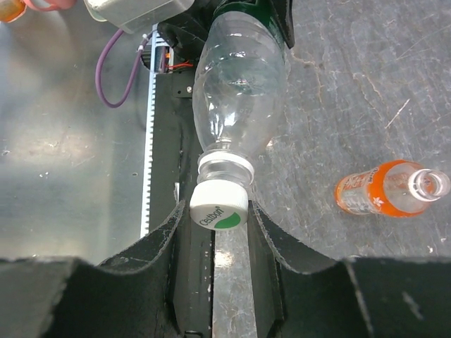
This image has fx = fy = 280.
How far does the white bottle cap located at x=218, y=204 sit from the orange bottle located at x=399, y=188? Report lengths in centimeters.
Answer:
23.0
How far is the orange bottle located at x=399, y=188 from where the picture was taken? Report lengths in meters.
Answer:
0.275
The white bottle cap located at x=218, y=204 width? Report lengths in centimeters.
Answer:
2.8
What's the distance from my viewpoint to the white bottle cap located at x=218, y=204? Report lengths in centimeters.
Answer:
13.0
